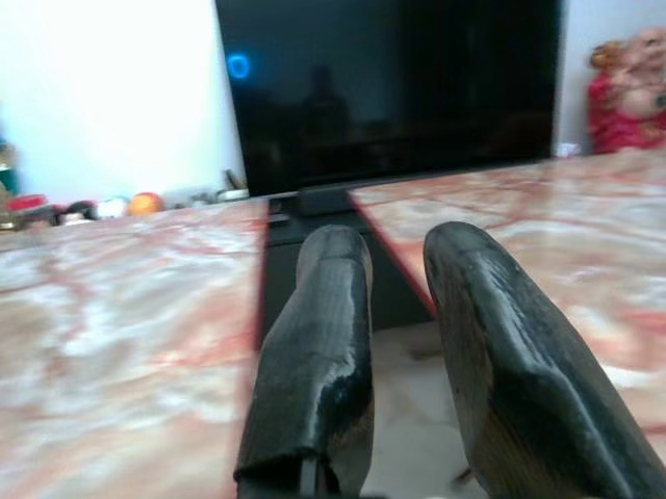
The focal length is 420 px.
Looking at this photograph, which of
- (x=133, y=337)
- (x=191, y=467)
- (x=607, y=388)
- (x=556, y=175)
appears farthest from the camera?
(x=556, y=175)

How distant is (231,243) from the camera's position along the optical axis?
0.711m

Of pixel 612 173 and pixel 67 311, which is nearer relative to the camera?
pixel 67 311

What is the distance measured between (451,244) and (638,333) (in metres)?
0.332

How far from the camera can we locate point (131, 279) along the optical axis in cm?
58.1

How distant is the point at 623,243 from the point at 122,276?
0.667 m

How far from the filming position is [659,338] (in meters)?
0.321

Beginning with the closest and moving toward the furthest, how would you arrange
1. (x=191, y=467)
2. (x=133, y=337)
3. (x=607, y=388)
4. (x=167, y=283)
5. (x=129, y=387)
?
(x=607, y=388), (x=191, y=467), (x=129, y=387), (x=133, y=337), (x=167, y=283)

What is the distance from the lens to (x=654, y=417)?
250 millimetres

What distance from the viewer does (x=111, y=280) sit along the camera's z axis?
58.3cm

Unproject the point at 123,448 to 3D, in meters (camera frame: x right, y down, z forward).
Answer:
(-0.143, 0.139, 0.284)

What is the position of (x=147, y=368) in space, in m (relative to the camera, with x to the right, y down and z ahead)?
(-0.165, 0.110, 0.370)

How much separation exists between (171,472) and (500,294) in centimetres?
27.1

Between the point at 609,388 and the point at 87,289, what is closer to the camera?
the point at 609,388

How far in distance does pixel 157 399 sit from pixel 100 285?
0.302 m

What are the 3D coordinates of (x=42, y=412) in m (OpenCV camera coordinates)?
(-0.226, 0.131, 0.325)

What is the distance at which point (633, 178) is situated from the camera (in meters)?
0.918

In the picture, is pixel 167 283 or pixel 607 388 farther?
pixel 167 283

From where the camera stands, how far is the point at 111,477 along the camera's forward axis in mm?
261

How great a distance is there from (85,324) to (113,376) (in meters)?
0.129

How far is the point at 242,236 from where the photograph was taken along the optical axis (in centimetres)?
74.9

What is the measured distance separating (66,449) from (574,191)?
903 millimetres

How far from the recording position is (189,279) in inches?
22.19
